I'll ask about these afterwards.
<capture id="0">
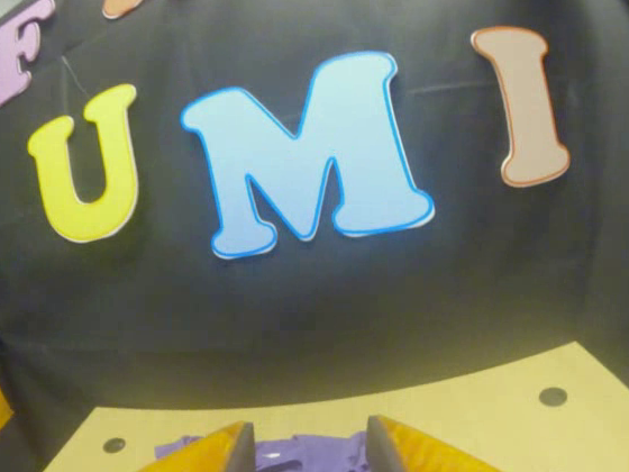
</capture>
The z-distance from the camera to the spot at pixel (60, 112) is 56.4 cm.
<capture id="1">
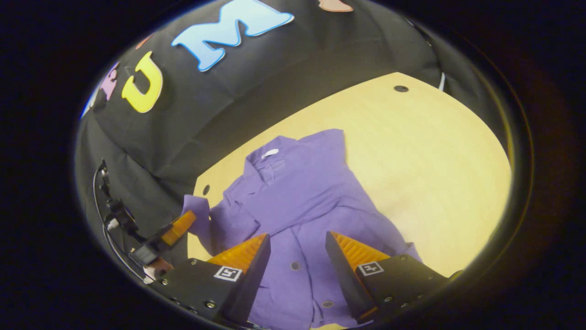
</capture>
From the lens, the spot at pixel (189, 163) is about 63.5 cm away.
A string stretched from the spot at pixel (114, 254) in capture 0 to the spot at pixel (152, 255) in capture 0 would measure 8.8 cm.
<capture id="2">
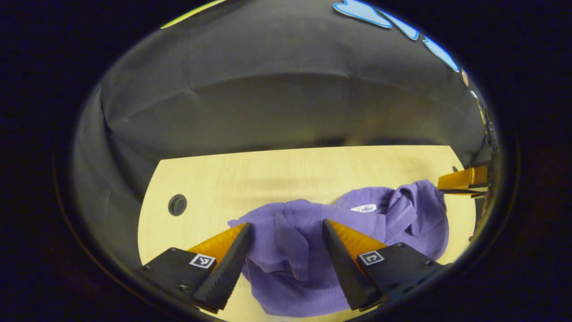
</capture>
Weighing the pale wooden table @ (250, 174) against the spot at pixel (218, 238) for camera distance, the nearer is the spot at pixel (218, 238).
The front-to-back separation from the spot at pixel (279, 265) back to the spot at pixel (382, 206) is 9.5 cm.
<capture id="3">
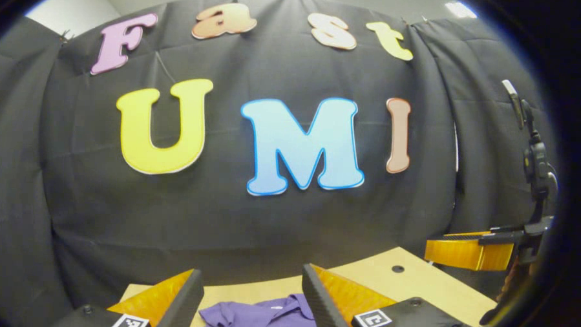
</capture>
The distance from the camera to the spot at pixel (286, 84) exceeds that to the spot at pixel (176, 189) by 7.9 cm.
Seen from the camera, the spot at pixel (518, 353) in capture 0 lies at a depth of 61.9 cm.
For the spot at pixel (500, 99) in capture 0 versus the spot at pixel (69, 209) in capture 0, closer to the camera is the spot at pixel (500, 99) in capture 0.
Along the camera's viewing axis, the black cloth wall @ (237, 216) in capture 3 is 52.3 cm out.
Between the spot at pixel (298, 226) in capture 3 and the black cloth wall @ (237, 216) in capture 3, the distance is 18.3 cm.
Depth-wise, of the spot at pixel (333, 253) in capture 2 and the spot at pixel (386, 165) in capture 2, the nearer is the spot at pixel (333, 253) in capture 2.
